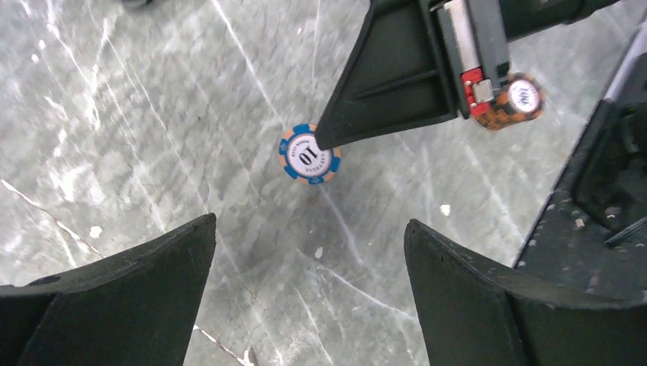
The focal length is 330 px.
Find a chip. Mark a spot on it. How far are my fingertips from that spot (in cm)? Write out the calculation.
Where the fingertips would meet: at (309, 223), depth ≈ 14.9 cm
Chip: at (310, 155), depth ≈ 20.9 cm
Forward = object depth − fingertip depth = 20.9 − 14.9 = 6.0 cm
Right of the fingertips ≈ -0.2 cm
Down from the fingertips ≈ -3.6 cm
Straight-line distance = √(forward² + right² + down²) = √(6.0² + (-0.2)² + (-3.6)²) = 7.0 cm
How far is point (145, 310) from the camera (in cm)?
9.1
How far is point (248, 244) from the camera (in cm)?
22.2
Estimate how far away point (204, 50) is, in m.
0.239
